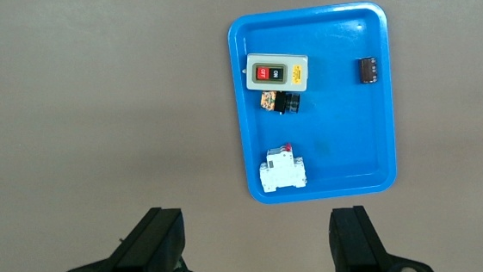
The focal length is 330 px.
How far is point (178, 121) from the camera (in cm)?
60.2
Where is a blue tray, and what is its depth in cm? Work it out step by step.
Pixel: (341, 129)
Endpoints: (304, 9), (325, 197)
Size in pixels = √((325 - 304)² + (197 - 9)²) = 189 px
Physical size ≈ 32.6 cm
Distance = focal length × physical size / size in pixels = 330 × 32.6 / 189 = 56.9 cm
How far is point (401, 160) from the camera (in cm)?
61.3
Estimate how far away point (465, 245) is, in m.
0.641
